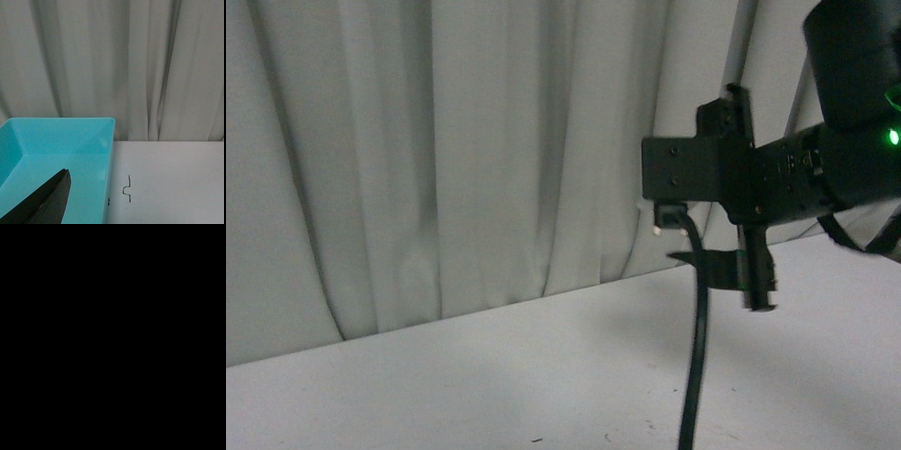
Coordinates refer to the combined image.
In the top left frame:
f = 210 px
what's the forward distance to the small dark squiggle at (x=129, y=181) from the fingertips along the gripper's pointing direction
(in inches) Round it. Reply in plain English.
Looking down the gripper's axis, the fingertips are behind the small dark squiggle at (x=129, y=181) by 10 inches.

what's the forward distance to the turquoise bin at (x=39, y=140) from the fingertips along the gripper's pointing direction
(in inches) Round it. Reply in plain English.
Looking down the gripper's axis, the fingertips are behind the turquoise bin at (x=39, y=140) by 13 inches.

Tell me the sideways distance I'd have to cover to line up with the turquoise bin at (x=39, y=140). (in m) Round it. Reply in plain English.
With respect to the gripper tips, the lateral displacement of the turquoise bin at (x=39, y=140) is 0.23 metres left.

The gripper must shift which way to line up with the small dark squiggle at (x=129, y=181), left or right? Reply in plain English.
Relative to the end effector, the small dark squiggle at (x=129, y=181) falls on the left.

